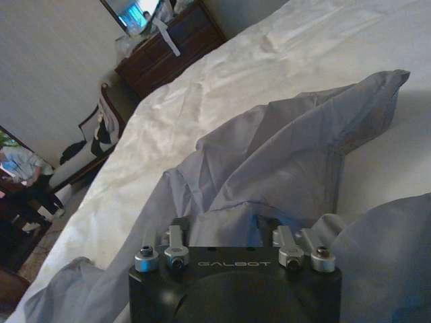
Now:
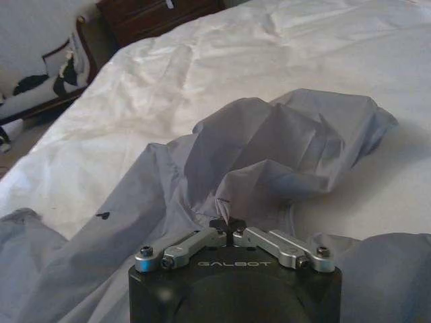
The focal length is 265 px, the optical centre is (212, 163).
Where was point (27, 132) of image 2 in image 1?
[76, 195]
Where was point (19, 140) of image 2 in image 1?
[70, 202]
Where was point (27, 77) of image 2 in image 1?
[69, 146]
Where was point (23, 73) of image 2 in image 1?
[66, 144]
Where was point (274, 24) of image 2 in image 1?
[271, 43]
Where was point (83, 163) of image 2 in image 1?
[122, 207]
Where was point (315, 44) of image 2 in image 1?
[310, 50]
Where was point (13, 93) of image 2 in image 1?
[60, 163]
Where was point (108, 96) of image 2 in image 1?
[135, 144]
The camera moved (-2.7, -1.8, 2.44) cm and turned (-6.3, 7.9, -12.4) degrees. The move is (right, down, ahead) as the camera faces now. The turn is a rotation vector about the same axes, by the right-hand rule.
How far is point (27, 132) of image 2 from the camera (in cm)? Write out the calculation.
In image 1: (76, 195)
Lens distortion: small
Corrected for the turn = (76, 195) rotated by (6.3, -7.9, 12.4) degrees = (26, 131)
Parallax in x = 26 - 27 = -1 px, too small to triangulate
Estimated depth ~ 327.4 cm
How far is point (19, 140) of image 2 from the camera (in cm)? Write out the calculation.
In image 1: (70, 202)
Lens distortion: small
Corrected for the turn = (70, 202) rotated by (6.3, -7.9, 12.4) degrees = (17, 137)
Parallax in y = 137 - 140 = -3 px, too small to triangulate
Estimated depth ~ 316.7 cm
